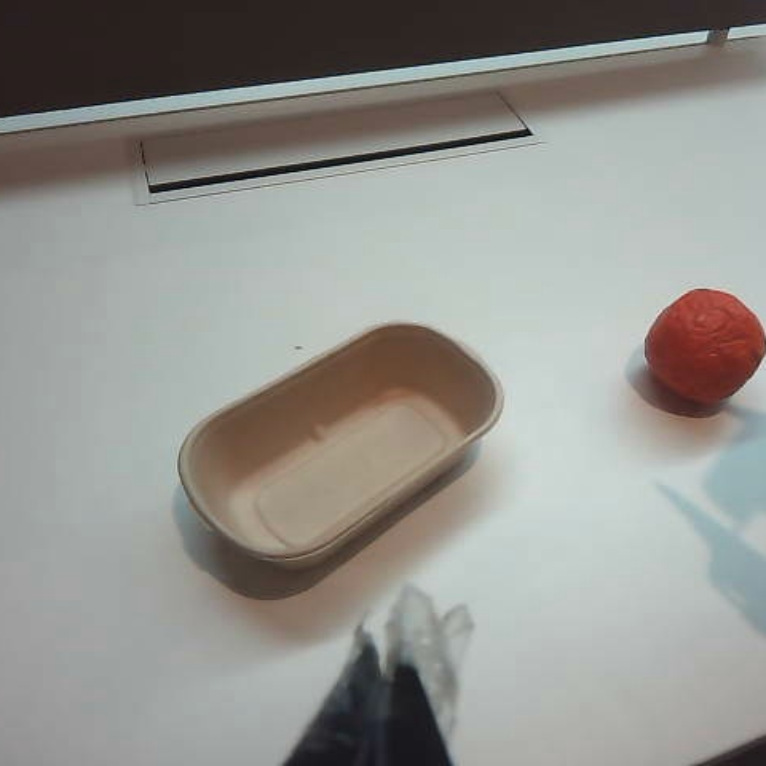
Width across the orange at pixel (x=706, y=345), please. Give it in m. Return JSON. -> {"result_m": 0.074}
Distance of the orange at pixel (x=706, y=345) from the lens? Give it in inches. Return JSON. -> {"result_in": 18.1}
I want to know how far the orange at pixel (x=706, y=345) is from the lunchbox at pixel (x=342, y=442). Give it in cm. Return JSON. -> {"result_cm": 24.1}
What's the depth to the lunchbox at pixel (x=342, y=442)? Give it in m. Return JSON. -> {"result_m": 0.471}
